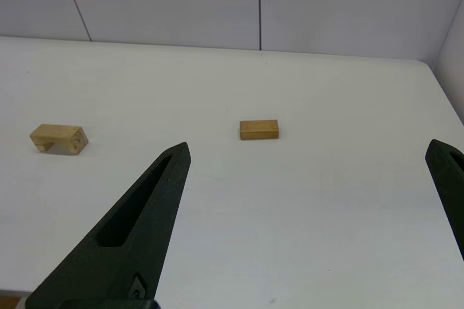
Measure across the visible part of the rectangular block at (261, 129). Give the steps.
Real span ≈ 5.8 cm
Edges: (239, 130), (278, 129)
Span in the image = √((278 − 239)² + (130 − 129)²) = 39 px
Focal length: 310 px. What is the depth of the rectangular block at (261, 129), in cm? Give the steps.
Depth = focal length × real span / span in the image = 310 × 5.8 / 39 = 46.1 cm
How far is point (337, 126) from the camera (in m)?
0.480
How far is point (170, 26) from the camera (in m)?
0.653
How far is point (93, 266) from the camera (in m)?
0.070
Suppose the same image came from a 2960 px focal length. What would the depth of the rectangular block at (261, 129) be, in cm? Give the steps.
Depth = focal length × real span / span in the image = 2960 × 5.8 / 39 = 440.2 cm
